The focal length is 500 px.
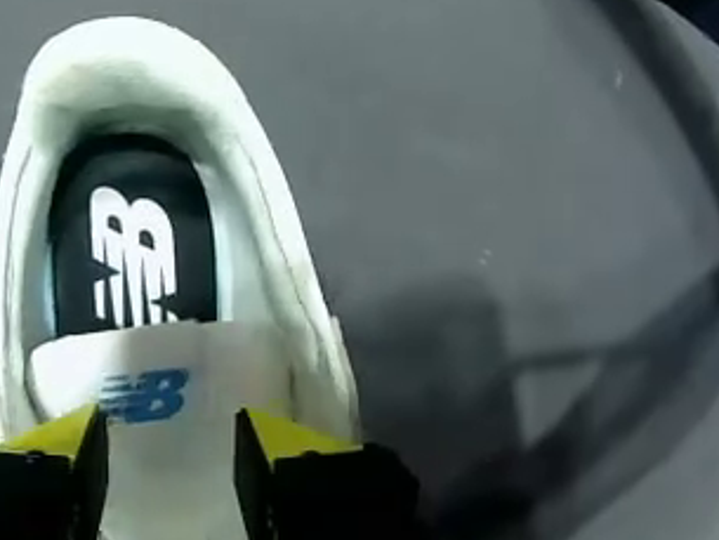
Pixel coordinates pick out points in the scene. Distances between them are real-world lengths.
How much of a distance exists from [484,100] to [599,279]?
126 millimetres

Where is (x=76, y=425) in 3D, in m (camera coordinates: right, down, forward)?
(-0.058, 0.035, 0.091)

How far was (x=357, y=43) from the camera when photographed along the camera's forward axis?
0.243 meters

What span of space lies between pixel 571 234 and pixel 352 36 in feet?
0.545

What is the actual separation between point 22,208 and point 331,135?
15.1 centimetres

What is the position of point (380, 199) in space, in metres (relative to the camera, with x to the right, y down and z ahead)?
(0.011, -0.033, 0.235)

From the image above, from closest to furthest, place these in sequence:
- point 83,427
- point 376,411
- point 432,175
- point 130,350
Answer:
point 83,427
point 130,350
point 376,411
point 432,175

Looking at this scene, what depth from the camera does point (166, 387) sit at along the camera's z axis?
117 millimetres

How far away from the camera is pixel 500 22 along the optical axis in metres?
0.282

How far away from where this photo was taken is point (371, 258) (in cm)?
23.0

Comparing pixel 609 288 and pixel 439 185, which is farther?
pixel 609 288

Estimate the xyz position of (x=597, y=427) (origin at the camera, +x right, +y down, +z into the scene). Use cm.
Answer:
(15.4, 9.6, 27.4)

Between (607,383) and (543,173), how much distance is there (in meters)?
0.131

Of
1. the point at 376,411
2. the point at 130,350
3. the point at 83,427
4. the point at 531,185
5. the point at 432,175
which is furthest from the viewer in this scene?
the point at 531,185

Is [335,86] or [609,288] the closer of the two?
[335,86]

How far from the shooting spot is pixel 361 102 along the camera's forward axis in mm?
239

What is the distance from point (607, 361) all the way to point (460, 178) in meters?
0.148

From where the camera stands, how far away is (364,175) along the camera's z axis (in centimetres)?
23.4

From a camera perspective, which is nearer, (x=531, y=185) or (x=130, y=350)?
(x=130, y=350)

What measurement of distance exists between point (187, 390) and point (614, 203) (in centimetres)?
28.5

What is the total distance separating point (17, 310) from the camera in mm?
109

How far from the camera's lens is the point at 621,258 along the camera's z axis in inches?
11.50

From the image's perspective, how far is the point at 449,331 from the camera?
24.1cm
